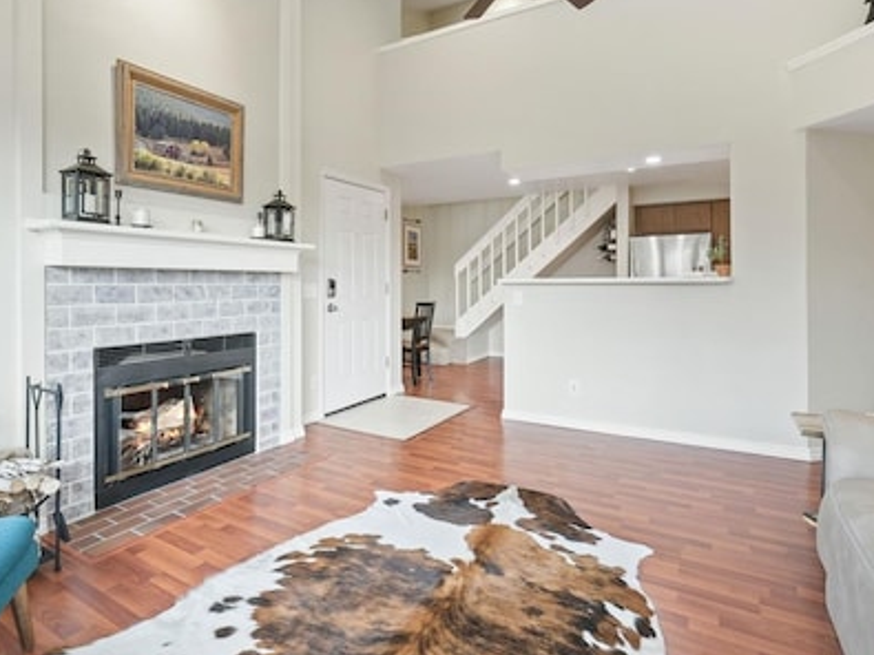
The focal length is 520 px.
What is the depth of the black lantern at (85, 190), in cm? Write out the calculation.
Edge pixels: (86, 148), (86, 221)
True span ≈ 39.1 cm
Apparent span = 221 − 148 = 73 px
Distance = focal length × true span ÷ apparent span = 520 × 39.1 ÷ 73 = 278.5 cm
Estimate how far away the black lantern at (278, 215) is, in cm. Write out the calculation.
Edge pixels: (280, 188), (279, 241)
True span ≈ 39.3 cm
Apparent span = √((280 − 279)² + (241 − 188)²) = 53 px
Distance = focal length × true span ÷ apparent span = 520 × 39.3 ÷ 53 = 385.6 cm
